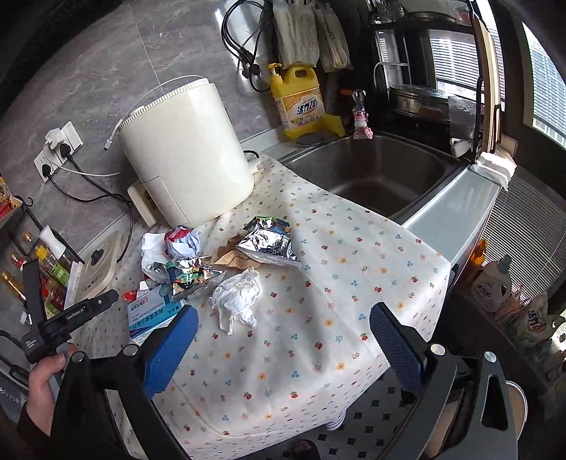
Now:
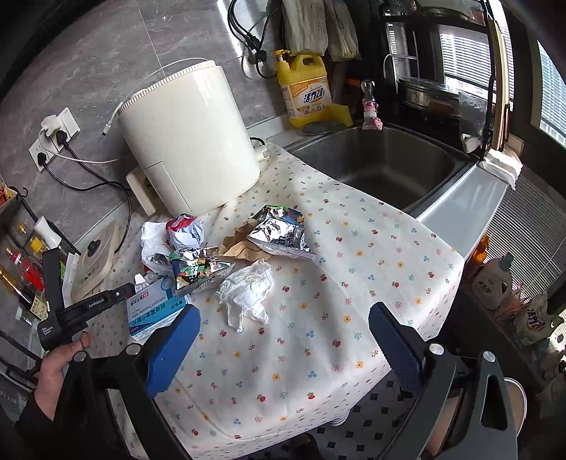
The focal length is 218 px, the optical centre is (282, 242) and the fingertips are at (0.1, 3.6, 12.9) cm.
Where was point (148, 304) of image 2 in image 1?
[147, 309]
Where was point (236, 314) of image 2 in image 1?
[227, 318]
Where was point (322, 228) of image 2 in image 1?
[308, 237]
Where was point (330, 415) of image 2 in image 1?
[320, 417]
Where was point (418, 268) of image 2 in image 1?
[401, 273]
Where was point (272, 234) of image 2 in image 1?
[261, 243]
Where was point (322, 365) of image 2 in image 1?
[304, 366]
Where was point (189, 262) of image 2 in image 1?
[184, 270]
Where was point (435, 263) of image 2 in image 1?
[419, 268]
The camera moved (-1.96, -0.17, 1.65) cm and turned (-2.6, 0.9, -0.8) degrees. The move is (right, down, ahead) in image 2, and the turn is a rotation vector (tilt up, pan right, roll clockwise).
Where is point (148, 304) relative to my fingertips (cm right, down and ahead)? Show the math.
Same point in image 1: (147, 309)
Lens distortion: too large to triangulate
Estimated depth ≈ 24.7 cm
Right of the camera ≈ -18.3 cm
Down from the camera ≈ 8.3 cm
Offset = (right, down, depth) − fingertips = (-18.3, 8.3, 24.7) − (0.1, 3.6, 12.9) = (-18.4, 4.7, 11.8) cm
Between the fingers? no
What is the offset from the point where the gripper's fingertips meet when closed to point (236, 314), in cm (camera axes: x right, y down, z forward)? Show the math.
Same point in image 1: (227, 318)
Lens distortion: too large to triangulate
Estimated depth ≈ 22.5 cm
Right of the camera ≈ -5.0 cm
Down from the camera ≈ 7.8 cm
Offset = (right, down, depth) − fingertips = (-5.0, 7.8, 22.5) − (0.1, 3.6, 12.9) = (-5.1, 4.2, 9.6) cm
Between the fingers? no
